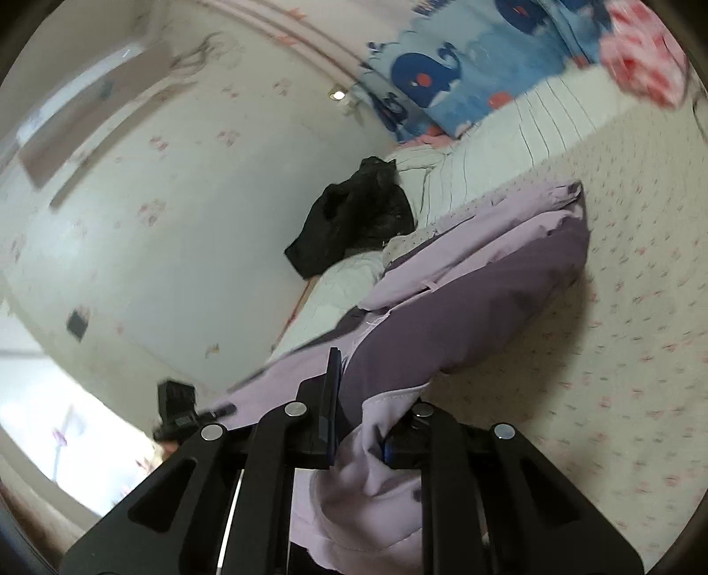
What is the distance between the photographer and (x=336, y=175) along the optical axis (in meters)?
1.418

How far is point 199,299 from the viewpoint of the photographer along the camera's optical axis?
913mm

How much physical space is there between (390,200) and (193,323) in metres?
0.852

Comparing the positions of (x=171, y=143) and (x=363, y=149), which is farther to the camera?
(x=363, y=149)

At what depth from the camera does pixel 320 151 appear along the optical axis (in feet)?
4.545

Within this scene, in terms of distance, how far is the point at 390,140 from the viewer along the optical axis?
117.8cm

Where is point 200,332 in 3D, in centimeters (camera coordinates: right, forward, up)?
(-55.8, 89.2, -16.1)

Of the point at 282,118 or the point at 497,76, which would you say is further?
the point at 282,118

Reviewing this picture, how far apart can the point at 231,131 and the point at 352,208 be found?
0.811 m

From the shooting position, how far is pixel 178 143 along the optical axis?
935 millimetres

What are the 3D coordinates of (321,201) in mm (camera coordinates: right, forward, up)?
(-117, 1033, 346)

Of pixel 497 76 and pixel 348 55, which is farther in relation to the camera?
pixel 348 55

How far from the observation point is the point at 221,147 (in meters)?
1.057

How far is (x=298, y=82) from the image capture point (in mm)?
1135

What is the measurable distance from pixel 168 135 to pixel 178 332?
2.968 feet

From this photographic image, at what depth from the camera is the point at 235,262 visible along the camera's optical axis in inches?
40.19

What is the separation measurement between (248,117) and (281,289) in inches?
37.48
